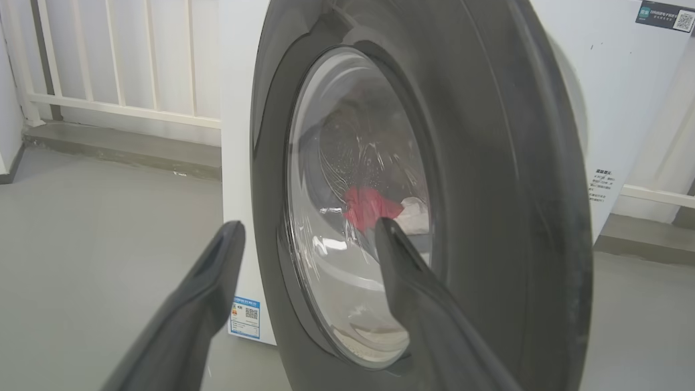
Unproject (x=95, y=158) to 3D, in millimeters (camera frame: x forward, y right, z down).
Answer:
(1352, -1137, -163)

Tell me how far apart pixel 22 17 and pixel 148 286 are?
1.202 meters

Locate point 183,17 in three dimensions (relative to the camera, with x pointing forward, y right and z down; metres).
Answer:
(1.035, -0.570, -0.618)

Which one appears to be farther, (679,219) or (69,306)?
(679,219)

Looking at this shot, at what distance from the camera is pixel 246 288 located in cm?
60.4

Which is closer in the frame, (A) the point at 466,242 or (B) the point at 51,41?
(A) the point at 466,242

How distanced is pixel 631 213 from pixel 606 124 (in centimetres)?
137.9

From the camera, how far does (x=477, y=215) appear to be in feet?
0.413

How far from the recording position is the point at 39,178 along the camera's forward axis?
3.844ft

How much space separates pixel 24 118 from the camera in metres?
1.208

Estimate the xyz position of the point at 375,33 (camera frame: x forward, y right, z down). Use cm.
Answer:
(16.0, 1.5, -8.2)

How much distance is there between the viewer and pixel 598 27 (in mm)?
372

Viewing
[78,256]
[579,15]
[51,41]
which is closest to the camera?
[579,15]

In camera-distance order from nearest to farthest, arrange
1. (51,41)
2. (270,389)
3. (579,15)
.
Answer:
1. (579,15)
2. (270,389)
3. (51,41)

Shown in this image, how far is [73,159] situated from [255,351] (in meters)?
1.328

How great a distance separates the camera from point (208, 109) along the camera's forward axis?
1223 millimetres

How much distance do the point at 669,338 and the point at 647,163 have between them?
687mm

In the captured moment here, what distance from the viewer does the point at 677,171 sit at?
1.277 m

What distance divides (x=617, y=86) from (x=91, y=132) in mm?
1808

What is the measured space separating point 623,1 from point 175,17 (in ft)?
3.955

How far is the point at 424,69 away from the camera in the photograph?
135 mm

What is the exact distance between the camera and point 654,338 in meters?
0.871
